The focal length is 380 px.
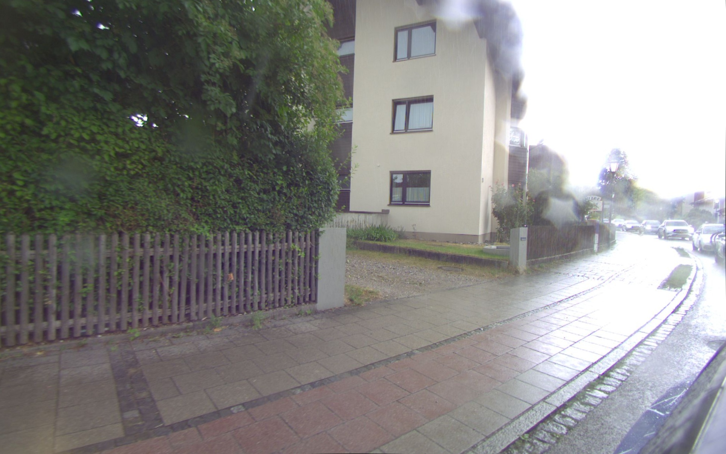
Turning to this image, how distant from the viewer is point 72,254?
3580 mm

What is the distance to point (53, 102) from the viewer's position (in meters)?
3.51

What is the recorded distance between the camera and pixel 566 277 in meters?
8.95

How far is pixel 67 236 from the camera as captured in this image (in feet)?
11.8

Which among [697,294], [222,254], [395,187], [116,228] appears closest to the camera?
[116,228]

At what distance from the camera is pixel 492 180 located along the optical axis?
17009mm

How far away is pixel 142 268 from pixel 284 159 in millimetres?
2440

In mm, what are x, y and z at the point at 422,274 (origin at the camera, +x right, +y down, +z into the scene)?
(1487, 1164, 8700)

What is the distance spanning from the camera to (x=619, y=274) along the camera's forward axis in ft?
31.0

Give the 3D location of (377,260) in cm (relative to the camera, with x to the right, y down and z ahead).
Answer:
(53, 101, 1038)

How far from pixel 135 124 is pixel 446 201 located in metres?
12.4

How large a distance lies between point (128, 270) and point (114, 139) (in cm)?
128

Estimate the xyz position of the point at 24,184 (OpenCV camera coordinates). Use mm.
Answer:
(-3175, -347, 3570)

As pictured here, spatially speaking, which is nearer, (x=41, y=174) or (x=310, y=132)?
(x=41, y=174)

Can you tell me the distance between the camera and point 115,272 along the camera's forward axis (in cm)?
380

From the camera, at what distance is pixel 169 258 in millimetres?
4167

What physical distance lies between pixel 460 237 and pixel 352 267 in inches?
273

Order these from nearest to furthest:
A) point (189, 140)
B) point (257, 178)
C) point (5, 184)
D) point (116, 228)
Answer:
point (5, 184) → point (116, 228) → point (189, 140) → point (257, 178)

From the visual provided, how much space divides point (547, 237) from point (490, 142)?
627 centimetres

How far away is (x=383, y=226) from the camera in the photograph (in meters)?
14.7

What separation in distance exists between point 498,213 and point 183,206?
13734 mm

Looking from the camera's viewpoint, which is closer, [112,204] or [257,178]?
[112,204]

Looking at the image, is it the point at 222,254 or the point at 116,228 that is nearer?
the point at 116,228
